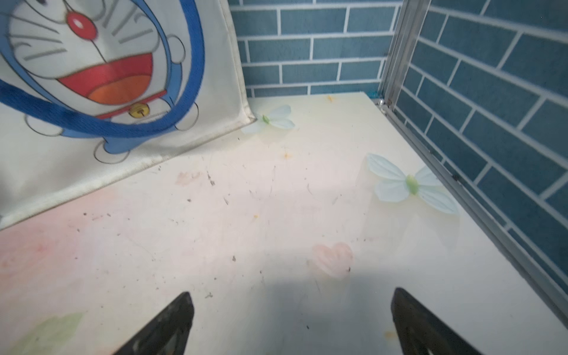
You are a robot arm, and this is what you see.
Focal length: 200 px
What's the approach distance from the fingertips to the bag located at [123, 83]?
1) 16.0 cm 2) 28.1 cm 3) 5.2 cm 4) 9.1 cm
1)
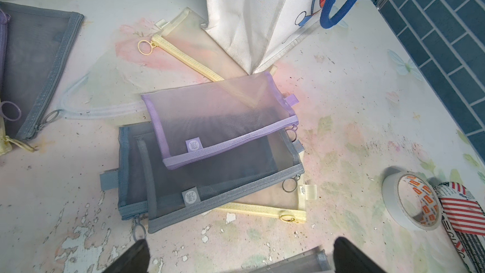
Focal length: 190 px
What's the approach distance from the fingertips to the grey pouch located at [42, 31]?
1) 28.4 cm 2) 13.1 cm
1)
